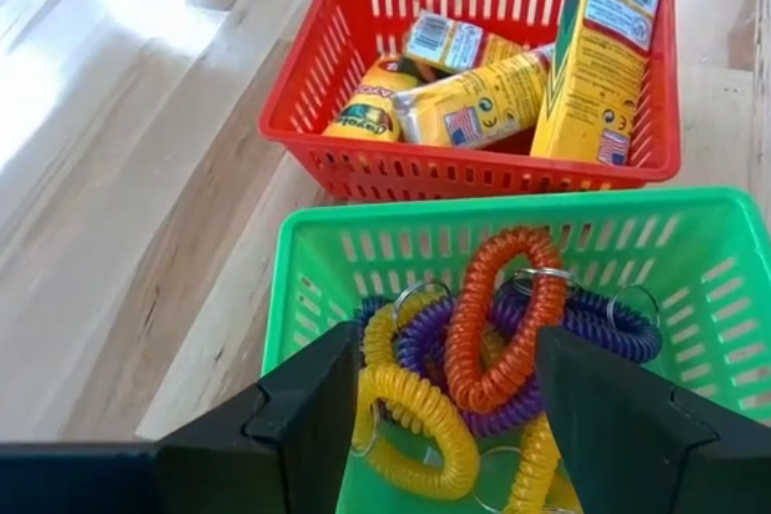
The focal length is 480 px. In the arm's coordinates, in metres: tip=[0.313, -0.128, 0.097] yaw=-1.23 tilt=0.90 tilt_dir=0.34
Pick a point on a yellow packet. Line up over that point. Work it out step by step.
Yellow packet: pixel (468, 110)
Spot straight below the gripper: (436, 400)
Offset right in the picture ≈ 0.017 m
Offset up in the picture ≈ 0.111 m
Picture right, in the arm's axes = (cos(yaw), sin(yaw)) = (cos(-1.23), sin(-1.23)) = (0.334, -0.942)
Picture up, in the arm's axes = (-sin(yaw), cos(yaw)) = (0.942, 0.334)
Move = offset right * picture right + offset up * picture up = 0.017 * (0.334, -0.942) + 0.111 * (0.942, 0.334) = (0.110, 0.021) m
Goal = tip + move = (0.313, -0.128) + (0.110, 0.021) = (0.423, -0.107) m
Length of the move = sqrt(0.110^2 + 0.021^2) = 0.112 m
Lined up to begin with (within 0.02 m)? 0.112 >= 0.02, so no
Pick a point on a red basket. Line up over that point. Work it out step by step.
Red basket: pixel (355, 27)
Spot straight below the gripper: (436, 400)
Offset right in the picture ≈ -0.033 m
Offset up in the picture ≈ 0.190 m
Picture right, in the arm's axes = (cos(yaw), sin(yaw)) = (cos(-1.23), sin(-1.23)) = (0.334, -0.942)
Picture up, in the arm's axes = (-sin(yaw), cos(yaw)) = (0.942, 0.334)
Move = offset right * picture right + offset up * picture up = -0.033 * (0.334, -0.942) + 0.190 * (0.942, 0.334) = (0.168, 0.095) m
Goal = tip + move = (0.313, -0.128) + (0.168, 0.095) = (0.481, -0.033) m
Length of the move = sqrt(0.168^2 + 0.095^2) = 0.193 m
Lined up to begin with (within 0.02 m)? 0.193 >= 0.02, so no
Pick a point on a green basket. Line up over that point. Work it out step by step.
Green basket: pixel (672, 240)
Spot straight below the gripper: (436, 400)
Offset right in the picture ≈ 0.085 m
Offset up in the picture ≈ 0.054 m
Picture right, in the arm's axes = (cos(yaw), sin(yaw)) = (cos(-1.23), sin(-1.23)) = (0.334, -0.942)
Picture up, in the arm's axes = (-sin(yaw), cos(yaw)) = (0.942, 0.334)
Move = offset right * picture right + offset up * picture up = 0.085 * (0.334, -0.942) + 0.054 * (0.942, 0.334) = (0.079, -0.062) m
Goal = tip + move = (0.313, -0.128) + (0.079, -0.062) = (0.392, -0.190) m
Length of the move = sqrt(0.079^2 + (-0.062)^2) = 0.100 m
Lined up to begin with (within 0.02 m)? 0.100 >= 0.02, so no
